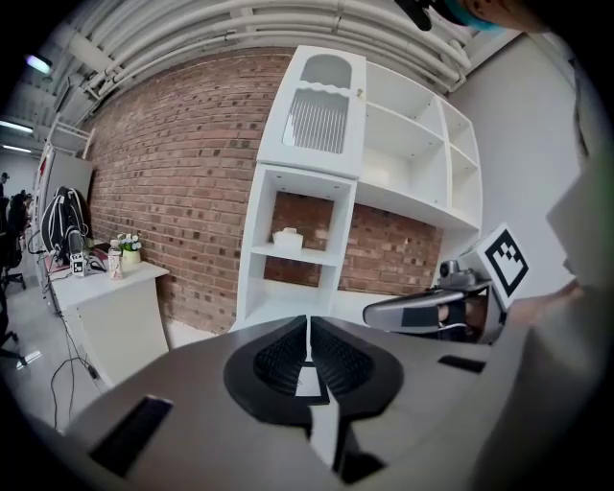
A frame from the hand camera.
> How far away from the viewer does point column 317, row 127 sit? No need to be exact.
38 cm
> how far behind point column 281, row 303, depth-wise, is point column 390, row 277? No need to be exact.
20 cm
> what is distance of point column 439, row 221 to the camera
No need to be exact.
57 cm
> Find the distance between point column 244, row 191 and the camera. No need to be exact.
68 cm
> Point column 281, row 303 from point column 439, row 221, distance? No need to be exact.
85 cm
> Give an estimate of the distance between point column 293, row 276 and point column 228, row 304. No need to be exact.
41 cm
